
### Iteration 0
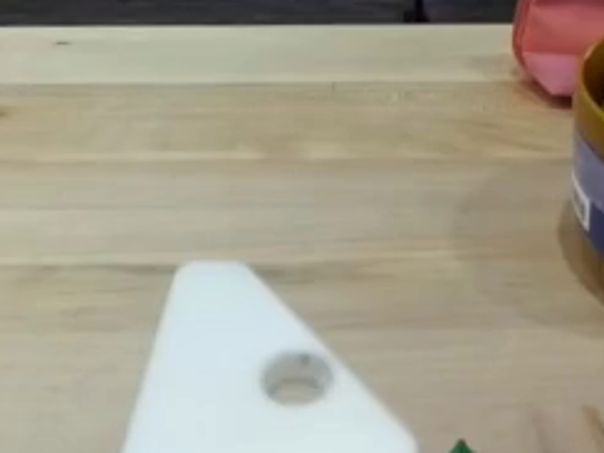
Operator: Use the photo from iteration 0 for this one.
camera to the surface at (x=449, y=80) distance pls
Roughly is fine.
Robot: 59cm

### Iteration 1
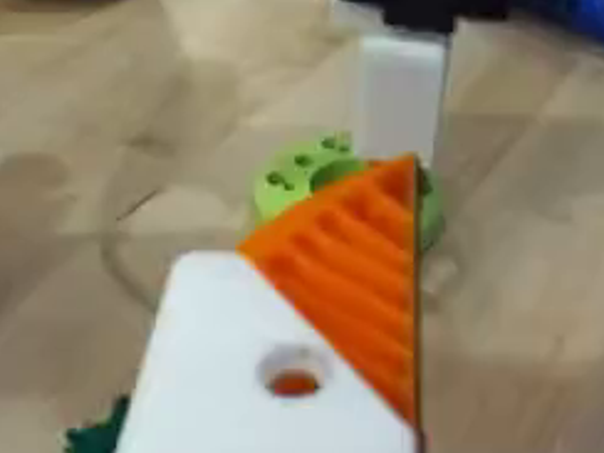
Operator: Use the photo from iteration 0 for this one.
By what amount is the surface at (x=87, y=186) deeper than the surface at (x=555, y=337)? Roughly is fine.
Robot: 12cm
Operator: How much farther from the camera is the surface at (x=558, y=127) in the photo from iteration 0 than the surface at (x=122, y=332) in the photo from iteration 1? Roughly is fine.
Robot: 14cm
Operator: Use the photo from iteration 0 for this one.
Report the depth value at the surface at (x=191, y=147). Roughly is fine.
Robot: 54cm
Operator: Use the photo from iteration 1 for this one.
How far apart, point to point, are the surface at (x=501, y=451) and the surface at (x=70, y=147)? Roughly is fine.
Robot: 28cm
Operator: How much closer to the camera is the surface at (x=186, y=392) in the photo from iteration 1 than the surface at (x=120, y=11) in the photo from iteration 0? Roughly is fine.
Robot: 269cm
